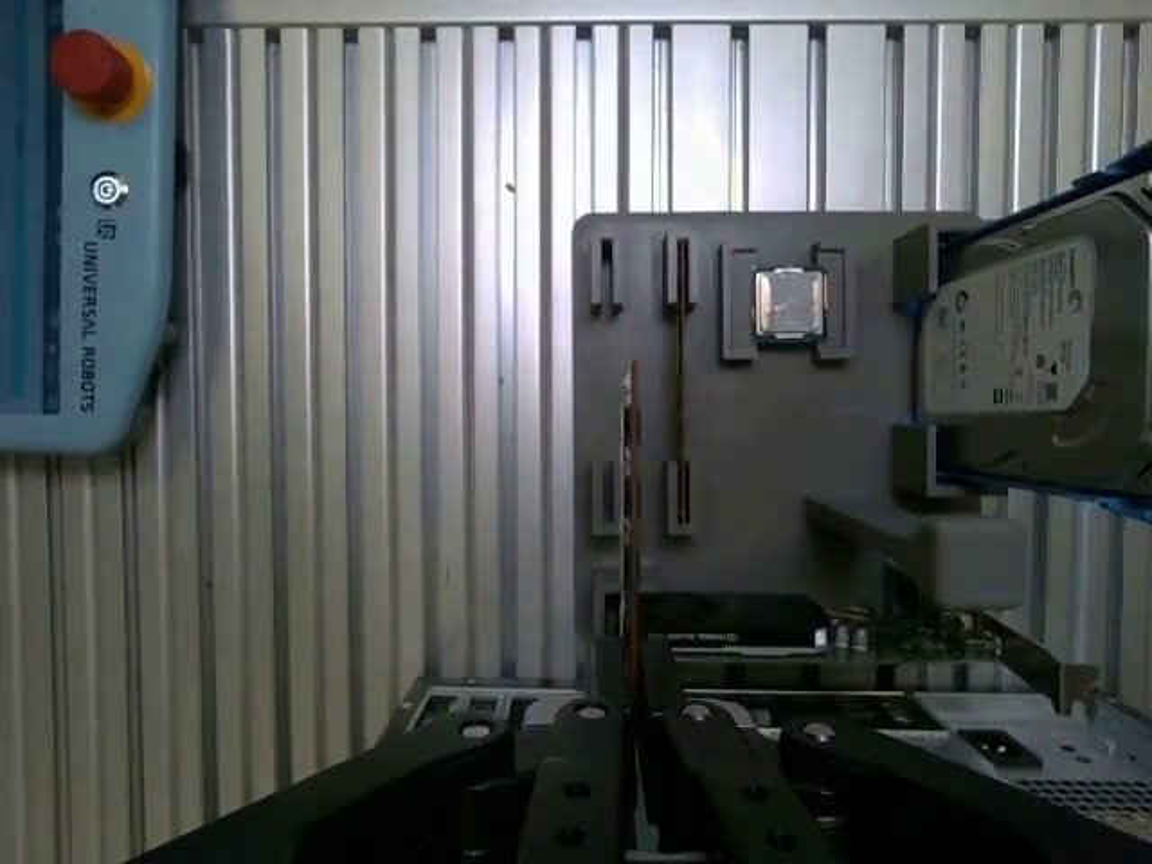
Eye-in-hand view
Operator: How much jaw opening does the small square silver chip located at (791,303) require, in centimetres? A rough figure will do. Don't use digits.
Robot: three centimetres
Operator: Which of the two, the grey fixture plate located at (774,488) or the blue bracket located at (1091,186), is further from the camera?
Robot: the grey fixture plate
